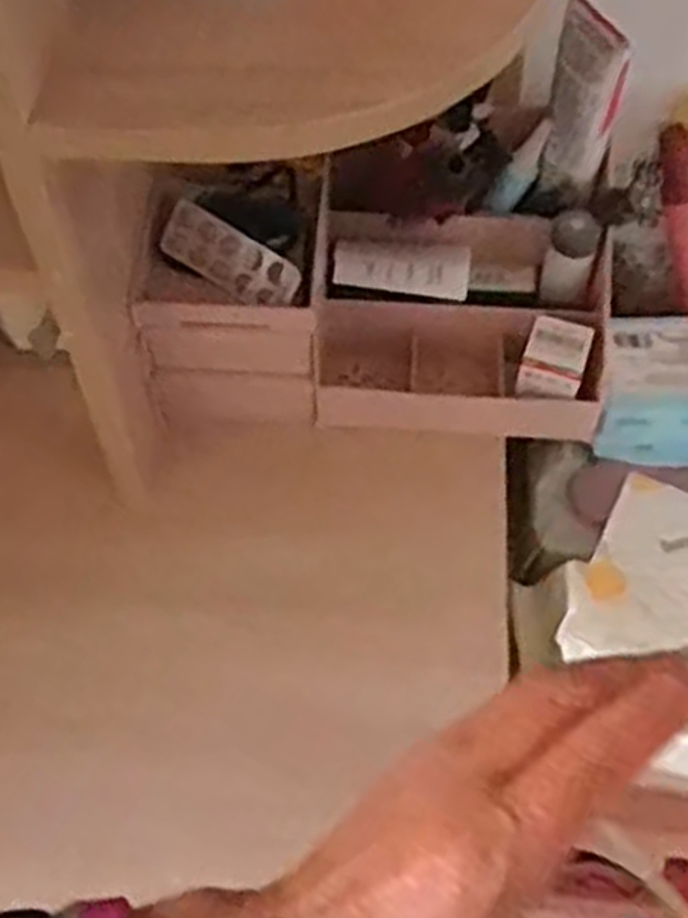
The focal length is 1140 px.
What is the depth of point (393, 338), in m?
0.666
